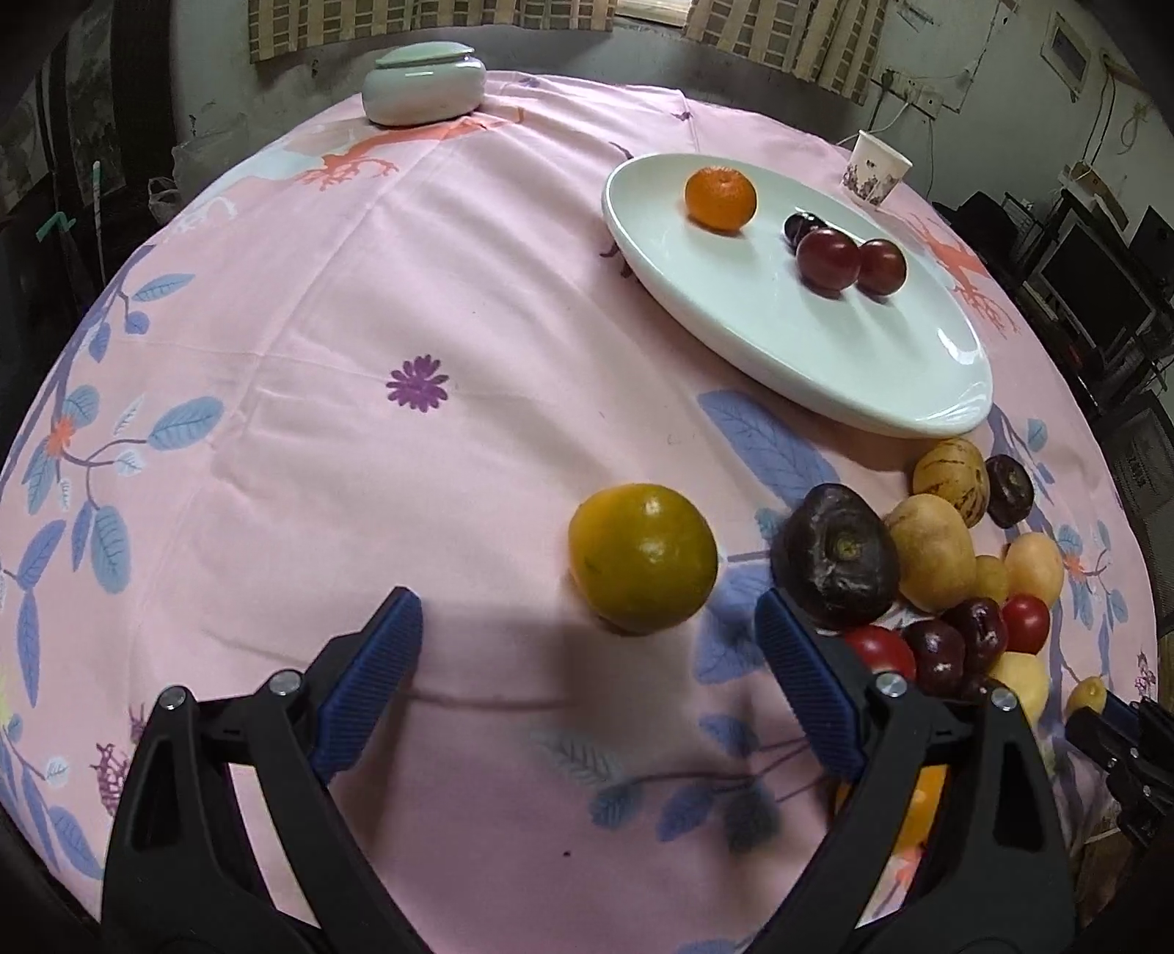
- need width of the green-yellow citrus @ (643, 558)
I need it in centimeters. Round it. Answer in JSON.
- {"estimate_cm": 4}
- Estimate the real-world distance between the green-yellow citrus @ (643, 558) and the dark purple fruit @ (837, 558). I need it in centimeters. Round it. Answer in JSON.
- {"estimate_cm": 7}
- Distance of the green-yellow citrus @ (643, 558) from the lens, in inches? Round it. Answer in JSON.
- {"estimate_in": 4}
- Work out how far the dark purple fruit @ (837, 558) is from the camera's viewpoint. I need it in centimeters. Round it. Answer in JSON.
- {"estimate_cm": 12}
